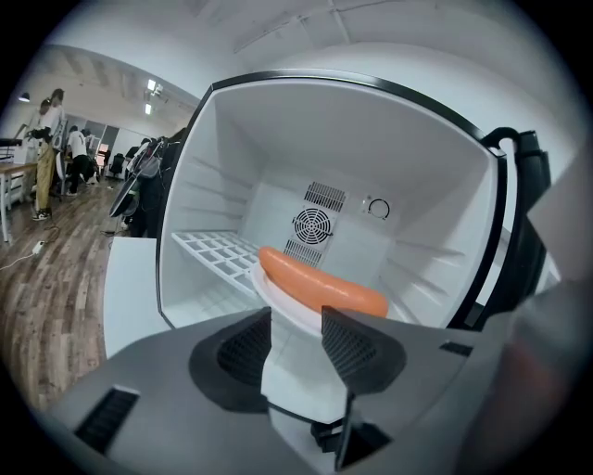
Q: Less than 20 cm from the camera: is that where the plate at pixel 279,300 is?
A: Yes
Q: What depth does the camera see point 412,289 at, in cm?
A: 14.4 cm
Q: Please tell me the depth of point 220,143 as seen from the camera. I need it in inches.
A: 7.6 in
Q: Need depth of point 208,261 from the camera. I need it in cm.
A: 16.3 cm
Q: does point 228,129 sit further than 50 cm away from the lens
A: No
